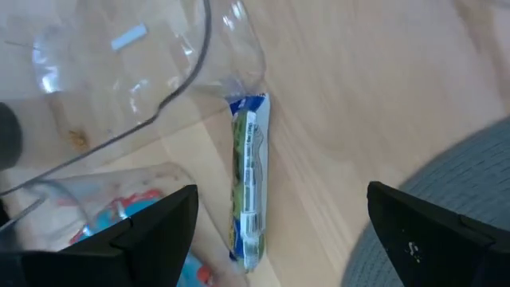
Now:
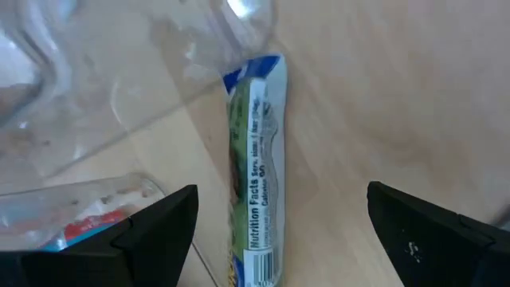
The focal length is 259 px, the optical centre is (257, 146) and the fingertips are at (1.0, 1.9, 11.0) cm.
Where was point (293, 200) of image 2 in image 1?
[272, 184]
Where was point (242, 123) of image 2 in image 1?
[241, 136]
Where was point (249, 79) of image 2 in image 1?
[246, 111]
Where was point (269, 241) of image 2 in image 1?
[256, 208]
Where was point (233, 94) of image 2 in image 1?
[236, 117]
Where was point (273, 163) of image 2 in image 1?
[260, 160]
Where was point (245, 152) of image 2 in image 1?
[242, 153]
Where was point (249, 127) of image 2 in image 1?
[246, 139]
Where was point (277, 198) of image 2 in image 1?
[262, 181]
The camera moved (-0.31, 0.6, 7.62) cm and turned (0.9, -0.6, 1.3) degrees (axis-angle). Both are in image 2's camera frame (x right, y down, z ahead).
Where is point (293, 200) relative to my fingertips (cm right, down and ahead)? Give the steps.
Same point in image 1: (272, 184)
Lens distortion: small
Corrected for the turn = (272, 184) rotated by (-0.9, 0.6, -1.3) degrees = (276, 188)
Parallax in x = 276 − 293 = -17 px
Pixels from centre = 276 − 257 = 19 px
Depth = (focal length × move right − pixels from centre × move ahead) / parallax = (259 × (-0.31) − 19 × 7.62) / (-17) = (-80.29 − 144.78) / (-17) = -225.07 / (-17) = 13.2 cm
Right of the camera = (x − centre x) × depth / focal length = (293 − 257) × 13.2 / 259 = 1.8 cm
Down from the camera = (y − centre y) × depth / focal length = (200 − 146) × 13.2 / 259 = 2.8 cm
From the fingertips = (right, down, depth) − fingertips = (1.8, 2.8, 13.2) − (1.0, 1.9, 11.0) = (0.8, 0.9, 2.2) cm
Between the fingers? no
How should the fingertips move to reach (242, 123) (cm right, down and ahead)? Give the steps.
Same point in image 1: (241, 136)
Lens distortion: small, but the parallax is too slight for a reliable depth
Depth ≈ 10.7 cm
Right of the camera = (x − centre x) × depth / focal length = (242 − 257) × 10.7 / 259 = -0.6 cm
Down from the camera = (y − centre y) × depth / focal length = (123 − 146) × 10.7 / 259 = -1.0 cm
From the fingertips = (right, down, depth) − fingertips = (-0.6, -1.0, 10.7) − (1.0, 1.9, 11.0) = (-1.6, -2.9, -0.3) cm
Between the fingers? no
